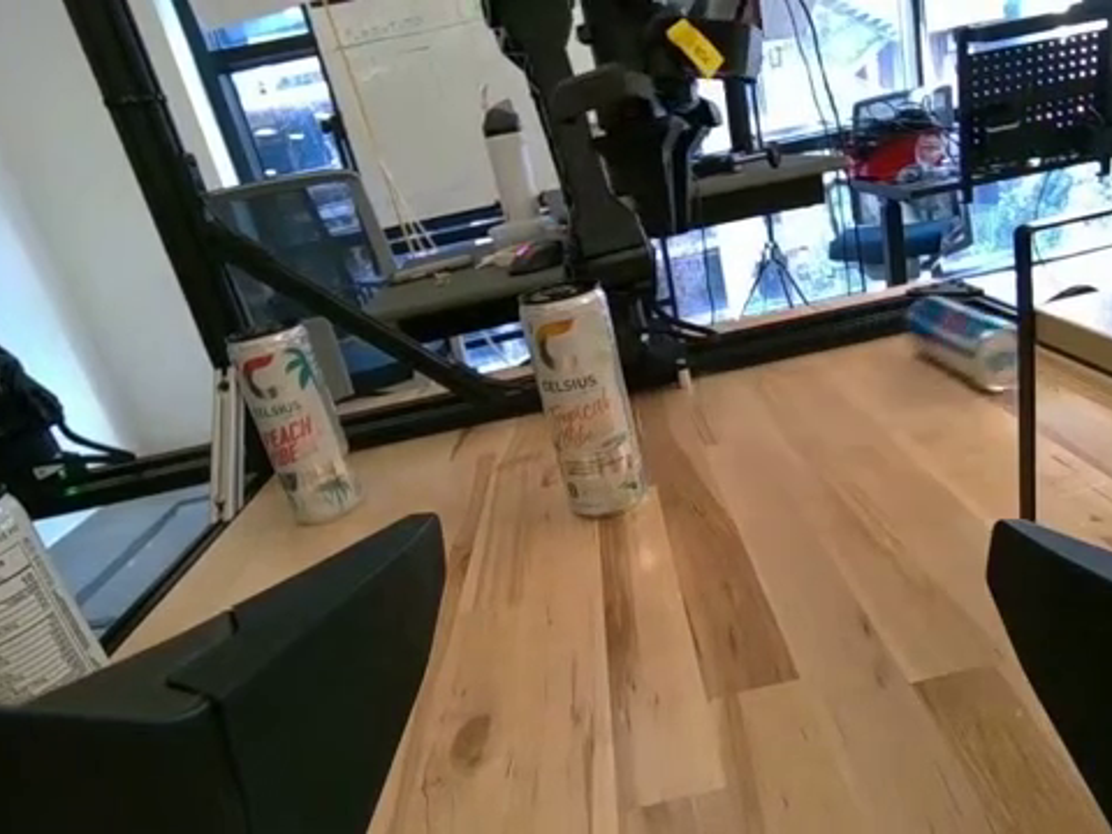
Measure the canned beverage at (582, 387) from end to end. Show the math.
True span ≈ 16.1 cm
Endpoints: (558, 288), (614, 512)
Span in pixels = sqrt((614 - 558)^2 + (512 - 288)^2) = 231 px
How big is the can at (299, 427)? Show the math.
True span ≈ 15.7 cm
Endpoints: (263, 332), (334, 518)
Span in pixels = sqrt((334 - 263)^2 + (518 - 332)^2) = 199 px
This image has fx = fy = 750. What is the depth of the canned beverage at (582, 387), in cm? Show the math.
Depth = focal length * true span / span in pixels = 750 * 16.1 / 231 = 52.3 cm
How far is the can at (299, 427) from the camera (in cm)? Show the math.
Depth = focal length * true span / span in pixels = 750 * 15.7 / 199 = 59.2 cm
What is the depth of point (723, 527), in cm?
48.2
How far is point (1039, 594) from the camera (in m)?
0.096
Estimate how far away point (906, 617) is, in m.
0.367
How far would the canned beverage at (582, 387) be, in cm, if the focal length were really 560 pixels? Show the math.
Depth = focal length * true span / span in pixels = 560 * 16.1 / 231 = 39.0 cm
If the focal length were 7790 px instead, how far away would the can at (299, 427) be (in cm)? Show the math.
Depth = focal length * true span / span in pixels = 7790 * 15.7 / 199 = 614.6 cm
